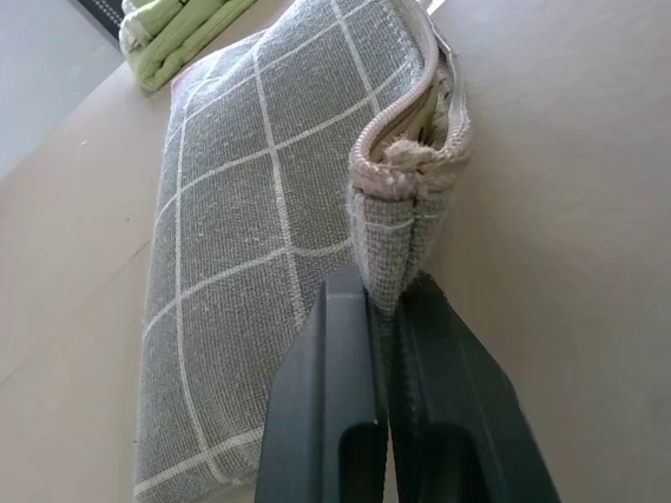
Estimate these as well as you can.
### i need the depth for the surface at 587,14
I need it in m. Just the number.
0.167

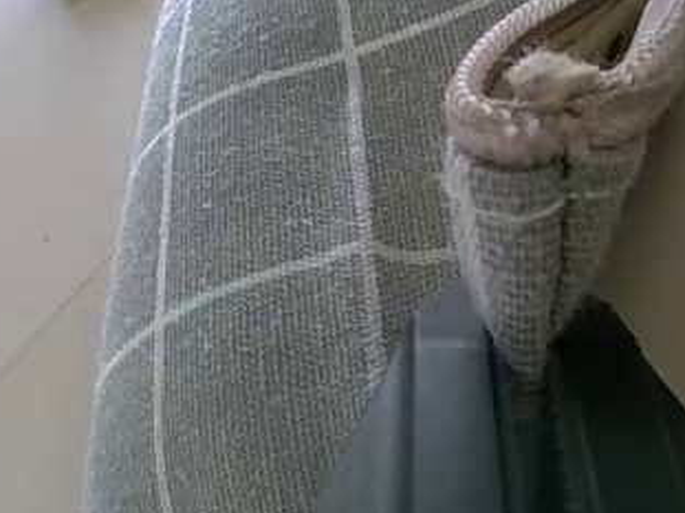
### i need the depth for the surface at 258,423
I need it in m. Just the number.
0.141

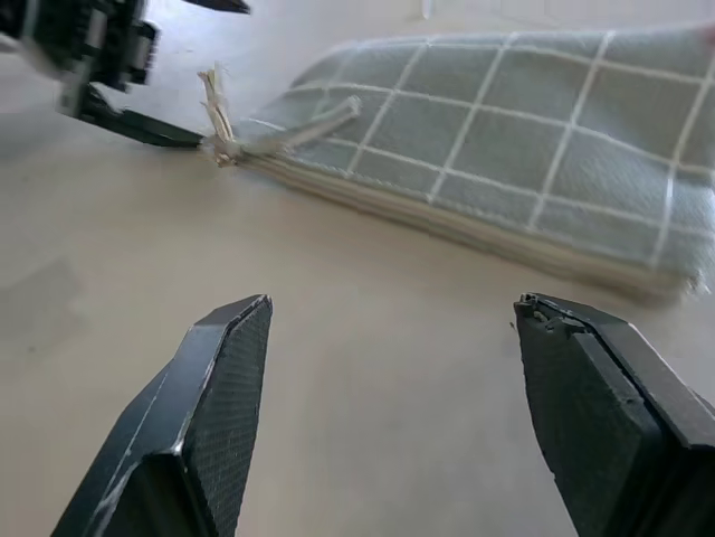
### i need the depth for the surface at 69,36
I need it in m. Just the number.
0.222

